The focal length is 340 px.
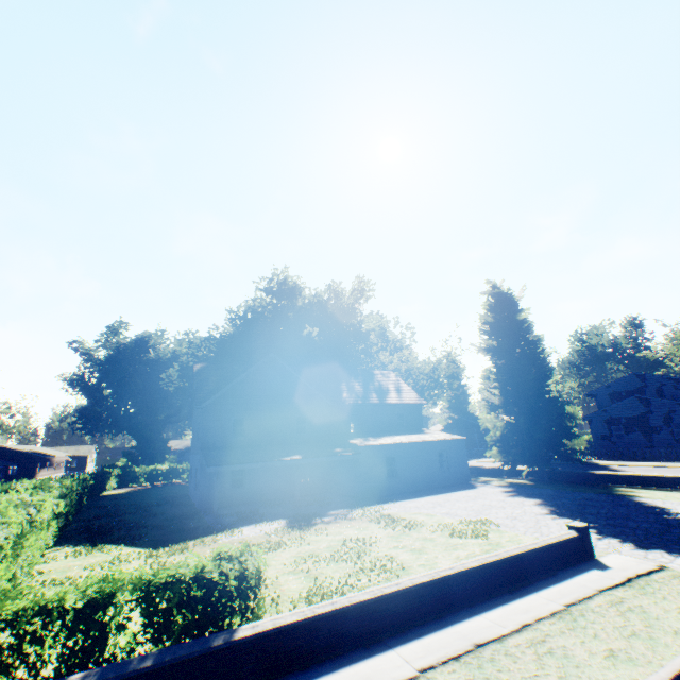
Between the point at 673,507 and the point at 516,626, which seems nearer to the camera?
the point at 516,626

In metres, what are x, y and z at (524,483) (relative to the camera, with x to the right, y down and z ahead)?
(13.39, 10.46, 24.70)

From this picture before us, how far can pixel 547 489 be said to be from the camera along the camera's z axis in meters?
22.0

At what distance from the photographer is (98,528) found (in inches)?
744

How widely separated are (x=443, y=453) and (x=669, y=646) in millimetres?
22270

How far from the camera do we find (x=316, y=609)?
21.2 ft

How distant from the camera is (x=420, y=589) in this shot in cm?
743

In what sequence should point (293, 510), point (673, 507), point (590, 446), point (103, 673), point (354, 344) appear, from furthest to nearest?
point (590, 446), point (354, 344), point (293, 510), point (673, 507), point (103, 673)

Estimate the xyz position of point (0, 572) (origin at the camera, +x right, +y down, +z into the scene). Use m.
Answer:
(-7.60, 5.20, 7.61)

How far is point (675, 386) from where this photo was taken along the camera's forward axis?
140 feet

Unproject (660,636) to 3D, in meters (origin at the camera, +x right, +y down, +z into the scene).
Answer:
(5.77, 5.35, 6.13)

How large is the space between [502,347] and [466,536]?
16.5 metres

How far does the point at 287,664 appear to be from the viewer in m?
5.97

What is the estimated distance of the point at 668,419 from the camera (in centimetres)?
3553

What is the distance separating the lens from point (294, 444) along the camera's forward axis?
26094 millimetres

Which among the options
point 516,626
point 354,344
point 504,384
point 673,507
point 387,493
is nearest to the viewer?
point 516,626

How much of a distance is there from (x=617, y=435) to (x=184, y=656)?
57.2 metres

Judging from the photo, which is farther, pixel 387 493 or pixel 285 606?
pixel 387 493

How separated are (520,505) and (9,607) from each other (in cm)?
1988

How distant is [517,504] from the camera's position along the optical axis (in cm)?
1820

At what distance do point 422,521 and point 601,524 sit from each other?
7.10m

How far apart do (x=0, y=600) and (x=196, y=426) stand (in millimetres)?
25597

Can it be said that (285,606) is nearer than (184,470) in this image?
Yes
